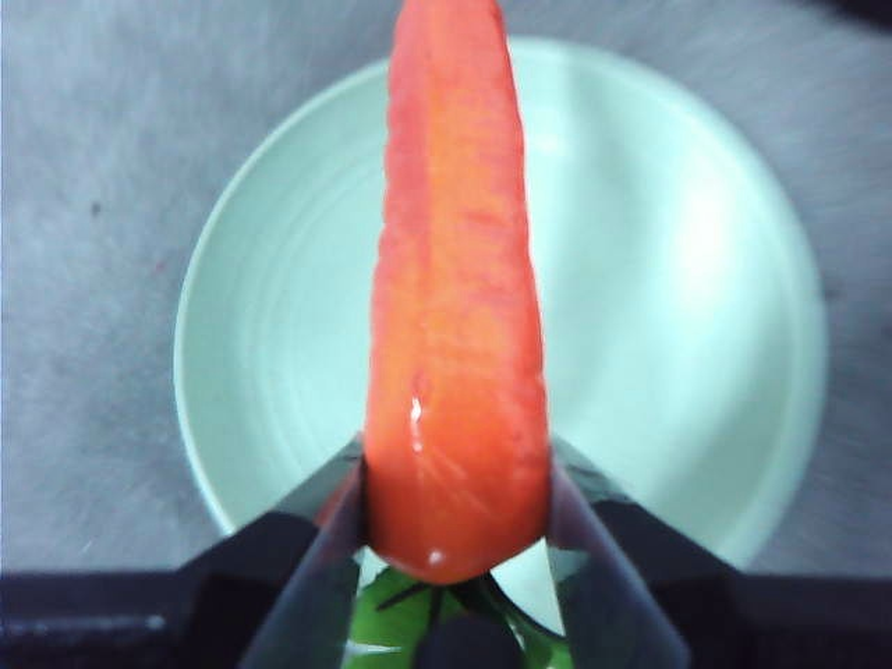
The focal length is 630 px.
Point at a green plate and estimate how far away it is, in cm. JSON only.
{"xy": [683, 317], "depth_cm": 21.0}
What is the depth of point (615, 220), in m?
0.23
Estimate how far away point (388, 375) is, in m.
0.12
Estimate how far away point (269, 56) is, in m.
0.28
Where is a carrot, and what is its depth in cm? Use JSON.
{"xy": [456, 425], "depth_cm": 11.0}
